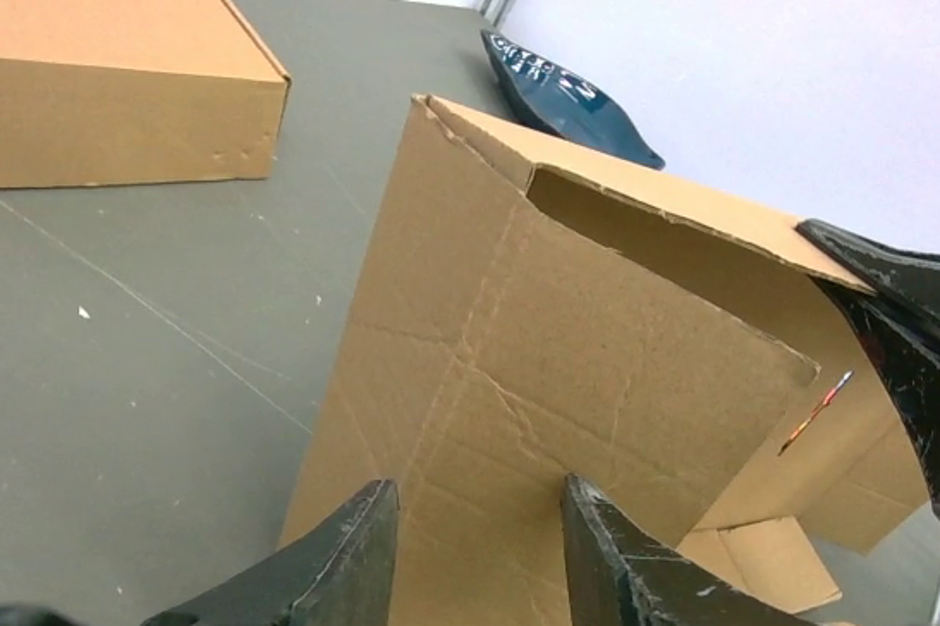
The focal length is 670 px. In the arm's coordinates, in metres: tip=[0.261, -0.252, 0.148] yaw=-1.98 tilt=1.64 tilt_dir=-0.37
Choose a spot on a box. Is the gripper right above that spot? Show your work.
Box: pixel (69, 90)
Where the gripper would land: (446, 535)
Offset right in the image: about -0.172 m
Offset up in the image: about 0.218 m
Image right, in the arm's axes = (cos(yaw), sin(yaw)) = (cos(-1.98), sin(-1.98)) = (-0.398, -0.917)
Image up, in the arm's axes = (-sin(yaw), cos(yaw)) = (0.917, -0.398)
Move = offset right * image right + offset up * image up = -0.172 * (-0.398, -0.917) + 0.218 * (0.917, -0.398) = (0.268, 0.071) m
Goal = tip + move = (0.261, -0.252) + (0.268, 0.071) = (0.529, -0.181) m
Distance to move = sqrt(0.268^2 + 0.071^2) = 0.277 m
Lined up (within 0.02 m)? 0.277 >= 0.02, so no
